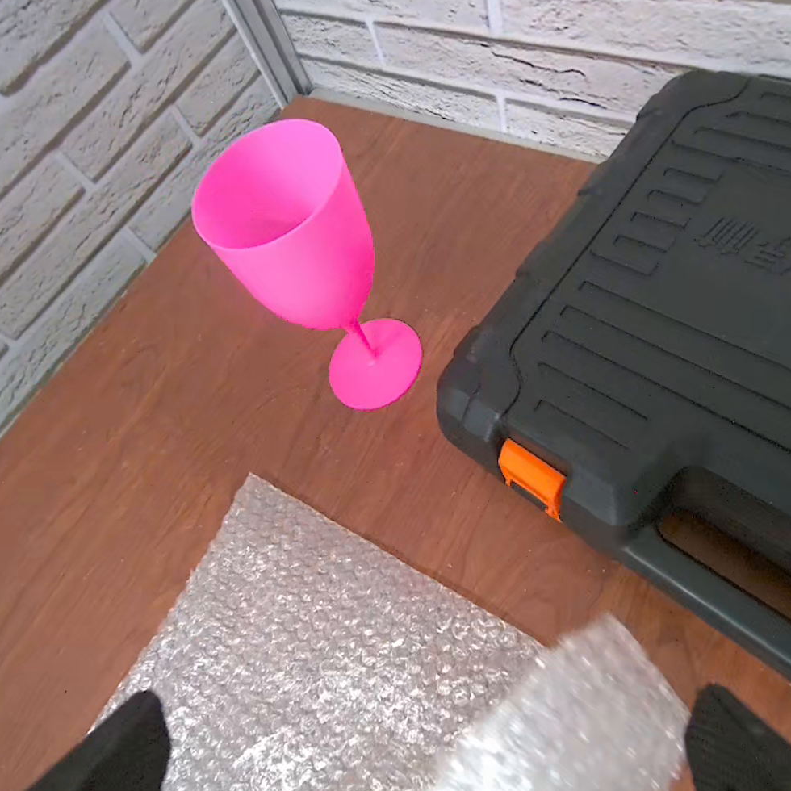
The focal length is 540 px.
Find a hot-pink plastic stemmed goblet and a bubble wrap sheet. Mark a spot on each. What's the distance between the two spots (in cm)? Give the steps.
Hot-pink plastic stemmed goblet: at (276, 197), depth: about 32.6 cm
Bubble wrap sheet: at (320, 665), depth: about 32.2 cm
Gap across the image: about 26.2 cm
Depth gap = 32.6 - 32.2 = 0.4 cm
Total distance = sqrt(gap across the image^2 + depth gap^2) = sqrt(26.2^2 + 0.4^2) = 26.2 cm
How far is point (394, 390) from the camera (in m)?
0.39
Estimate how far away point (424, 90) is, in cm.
54.2
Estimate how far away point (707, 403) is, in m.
0.25
